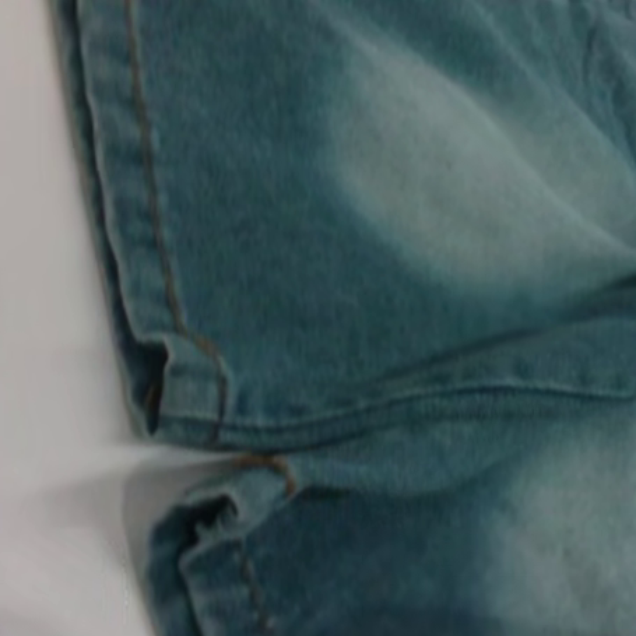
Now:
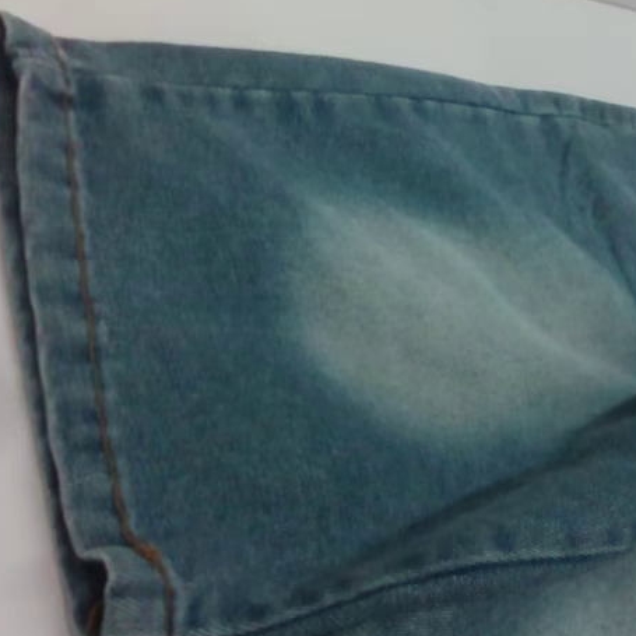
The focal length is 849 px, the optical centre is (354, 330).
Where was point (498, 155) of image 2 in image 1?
[528, 29]
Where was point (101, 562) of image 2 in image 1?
[161, 343]
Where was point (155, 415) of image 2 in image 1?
[203, 224]
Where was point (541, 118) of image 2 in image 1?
[570, 0]
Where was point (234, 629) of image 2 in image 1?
[276, 421]
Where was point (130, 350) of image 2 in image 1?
[180, 160]
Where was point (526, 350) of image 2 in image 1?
[545, 215]
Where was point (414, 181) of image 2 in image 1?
[448, 41]
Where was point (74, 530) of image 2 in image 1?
[133, 316]
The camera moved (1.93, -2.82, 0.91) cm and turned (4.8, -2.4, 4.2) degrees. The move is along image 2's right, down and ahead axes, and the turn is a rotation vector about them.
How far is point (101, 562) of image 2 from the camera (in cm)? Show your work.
Match in image 1: (161, 343)
Lens distortion: small
Corrected for the turn = (161, 343) rotated by (-4.8, 2.4, -4.2) degrees = (201, 427)
Parallax in y = 427 - 562 = -135 px
Pixels from centre = 427 - 330 = 97 px
Depth = (focal length * move down - pixels from centre * move ahead) / parallax = (849 * (-2.82) - 97 * 0.91) / (-135) = (-2394.18 - 88.27) / (-135) = -2482.45 / (-135) = 18.4 cm
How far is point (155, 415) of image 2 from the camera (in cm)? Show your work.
Match in image 1: (203, 224)
Lens distortion: small
Corrected for the turn = (203, 224) rotated by (-4.8, 2.4, -4.2) degrees = (236, 306)
Parallax in y = 306 - 415 = -109 px
Pixels from centre = 306 - 330 = -24 px
Depth = (focal length * move down - pixels from centre * move ahead) / parallax = (849 * (-2.82) - (-24) * 0.91) / (-109) = (-2394.18 - (-21.84)) / (-109) = -2372.34 / (-109) = 21.8 cm
